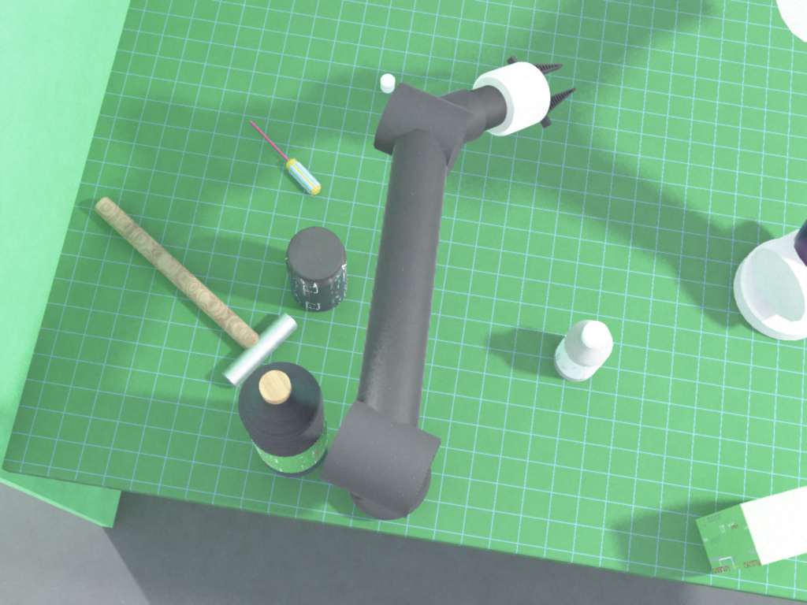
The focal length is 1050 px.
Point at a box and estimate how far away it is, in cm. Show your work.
Pixel: (756, 532)
Edge pixels: (750, 501), (767, 562)
Apparent size = sqrt((767 - 750)**2 + (562 - 501)**2) = 63 px
True size ~ 6.7 cm
Distance = focal length * true size / apparent size = 1050 * 6.7 / 63 = 111.7 cm
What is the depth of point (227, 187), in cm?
141.6
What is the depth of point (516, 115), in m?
1.221
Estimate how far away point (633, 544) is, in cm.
129.4
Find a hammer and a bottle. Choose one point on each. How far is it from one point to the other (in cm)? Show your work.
Hammer: at (202, 297), depth ~ 134.1 cm
Bottle: at (582, 350), depth ~ 126.0 cm
Difference in the image plane ~ 47.4 cm
Depth difference = 134.1 - 126.0 = 8.1 cm
Total distance = sqrt(difference in the image plane**2 + depth difference**2) = sqrt(47.4**2 + 8.1**2) = 48.1 cm
